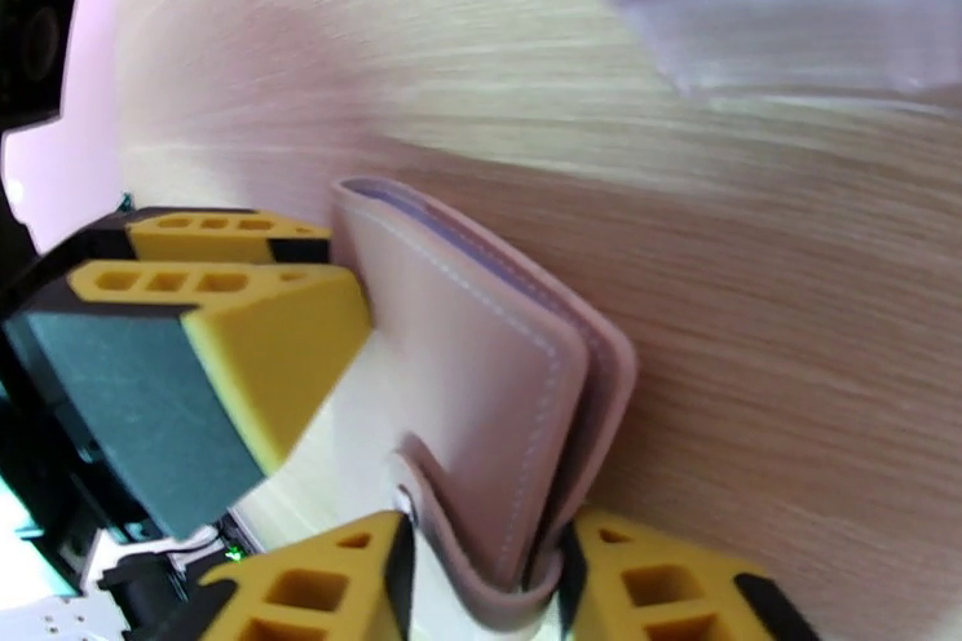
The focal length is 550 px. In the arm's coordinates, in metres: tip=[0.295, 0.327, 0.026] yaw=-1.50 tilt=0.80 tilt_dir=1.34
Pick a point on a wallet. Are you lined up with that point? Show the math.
Wallet: pixel (480, 402)
Going straight down, the gripper lands at: (489, 531)
Gap right in the picture ≈ -0.002 m
Gap up in the picture ≈ 0.026 m
Picture right, in the arm's axes = (cos(yaw), sin(yaw)) = (cos(-1.50), sin(-1.50)) = (0.071, -0.997)
Picture up, in the arm's axes = (-sin(yaw), cos(yaw)) = (0.997, 0.071)
Move = gap right × picture right + gap up × picture up = -0.002 × (0.071, -0.997) + 0.026 × (0.997, 0.071) = (0.026, 0.004) m
Target = tip + move = (0.295, 0.327) + (0.026, 0.004) = (0.321, 0.331) m
Length of the move = √(0.026² + 0.004²) = 0.026 m
Lined up (within 0.02 m)? 0.026 ≥ 0.02, so no
